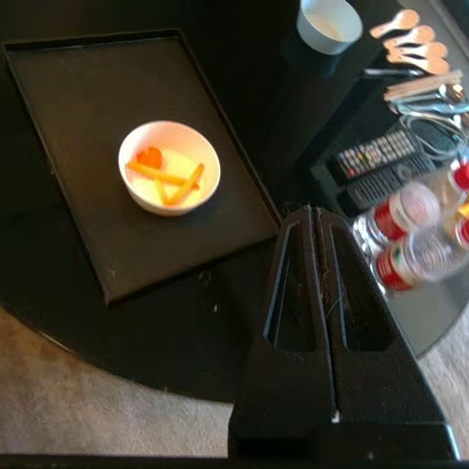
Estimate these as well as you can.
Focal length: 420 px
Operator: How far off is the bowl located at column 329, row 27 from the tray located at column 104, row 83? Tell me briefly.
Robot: Roughly 44.6 centimetres in a straight line.
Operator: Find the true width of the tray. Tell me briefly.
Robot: About 24.6 centimetres across.
